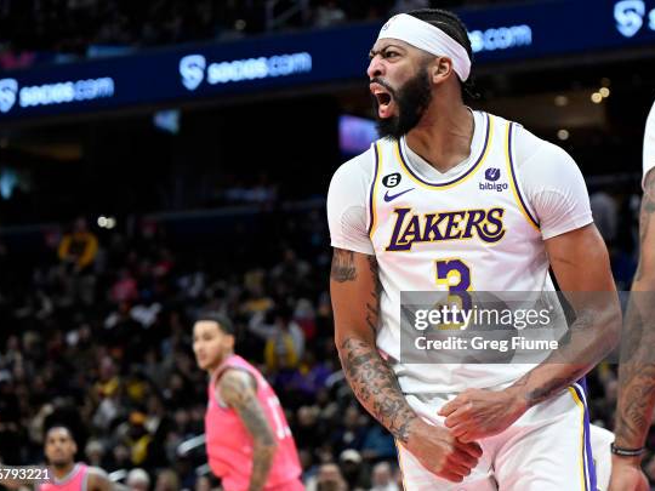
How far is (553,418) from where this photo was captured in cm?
395

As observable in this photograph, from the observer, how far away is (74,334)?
18.3m

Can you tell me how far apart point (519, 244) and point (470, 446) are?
25.9 inches

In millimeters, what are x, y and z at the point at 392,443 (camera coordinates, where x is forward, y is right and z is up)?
(12075, 599, -1826)

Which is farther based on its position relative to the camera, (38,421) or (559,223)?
(38,421)

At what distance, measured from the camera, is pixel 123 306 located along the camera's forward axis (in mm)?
18279

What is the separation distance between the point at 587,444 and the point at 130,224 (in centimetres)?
1754

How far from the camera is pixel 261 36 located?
53.0 ft

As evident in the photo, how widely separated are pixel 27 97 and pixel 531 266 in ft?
47.3

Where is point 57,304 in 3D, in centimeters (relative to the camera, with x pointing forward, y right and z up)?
(1964, -405, -89)

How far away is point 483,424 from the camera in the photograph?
3.73 meters

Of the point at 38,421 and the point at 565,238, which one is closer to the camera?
the point at 565,238

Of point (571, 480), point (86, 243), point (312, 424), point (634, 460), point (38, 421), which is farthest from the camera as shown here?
point (86, 243)

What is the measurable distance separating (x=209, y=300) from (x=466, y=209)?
13633 millimetres

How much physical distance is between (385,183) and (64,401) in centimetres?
1133

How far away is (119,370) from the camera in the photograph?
16.6 meters

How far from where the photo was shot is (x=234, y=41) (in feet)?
53.2

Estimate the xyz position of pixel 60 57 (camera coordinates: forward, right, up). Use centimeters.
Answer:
(1847, -377, 265)

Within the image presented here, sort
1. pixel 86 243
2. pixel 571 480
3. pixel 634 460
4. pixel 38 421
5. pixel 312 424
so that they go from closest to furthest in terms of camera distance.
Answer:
1. pixel 634 460
2. pixel 571 480
3. pixel 312 424
4. pixel 38 421
5. pixel 86 243

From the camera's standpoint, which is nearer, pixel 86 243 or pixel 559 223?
pixel 559 223

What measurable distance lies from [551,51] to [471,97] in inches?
408

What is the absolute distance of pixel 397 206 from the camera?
13.3ft

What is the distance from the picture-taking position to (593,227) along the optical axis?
4016 millimetres
